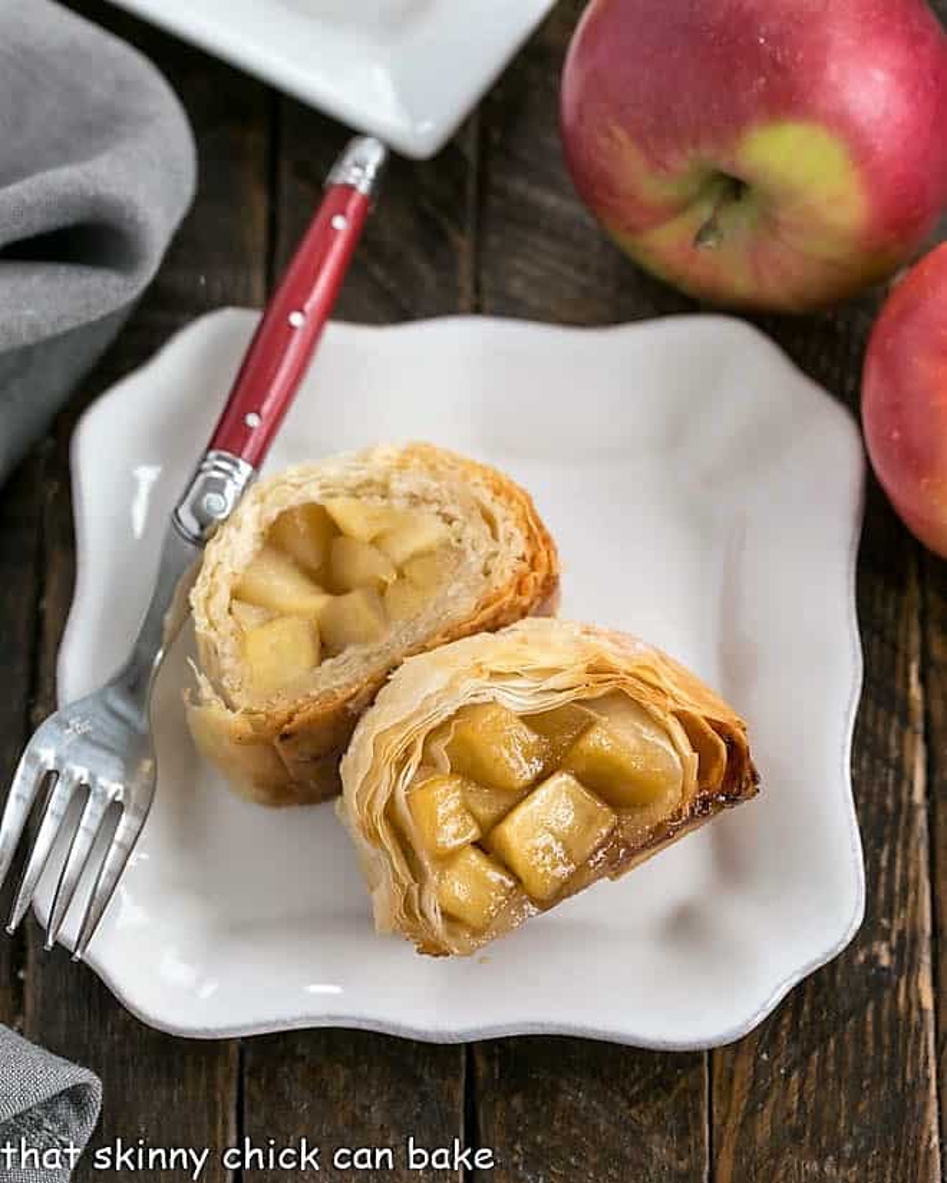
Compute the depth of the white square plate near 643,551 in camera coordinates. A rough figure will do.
626 millimeters
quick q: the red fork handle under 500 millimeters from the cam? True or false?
false
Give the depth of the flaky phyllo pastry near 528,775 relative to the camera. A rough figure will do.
546 millimeters
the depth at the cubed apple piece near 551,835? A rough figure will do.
545 millimeters
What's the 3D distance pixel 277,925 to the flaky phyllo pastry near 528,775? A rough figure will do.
80 millimeters
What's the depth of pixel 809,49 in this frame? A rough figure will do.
592 millimeters
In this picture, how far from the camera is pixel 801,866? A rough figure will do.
578 millimeters
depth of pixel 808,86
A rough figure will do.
591 millimeters
